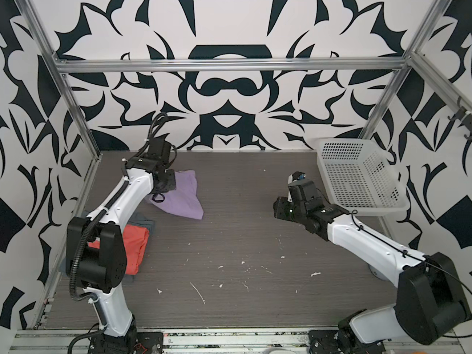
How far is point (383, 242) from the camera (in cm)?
51.5
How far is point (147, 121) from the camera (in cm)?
115.1
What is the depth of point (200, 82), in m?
1.030
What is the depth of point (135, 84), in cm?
102.7
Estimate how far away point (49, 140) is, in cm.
97.0
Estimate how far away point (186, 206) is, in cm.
97.3
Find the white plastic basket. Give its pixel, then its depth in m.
(358, 178), 1.139 m
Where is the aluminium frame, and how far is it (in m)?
(409, 63), 0.914 m
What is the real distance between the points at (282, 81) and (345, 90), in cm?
25.1
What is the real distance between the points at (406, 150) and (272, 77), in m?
0.540
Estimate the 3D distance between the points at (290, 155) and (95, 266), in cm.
97.4
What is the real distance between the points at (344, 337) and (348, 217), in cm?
30.5
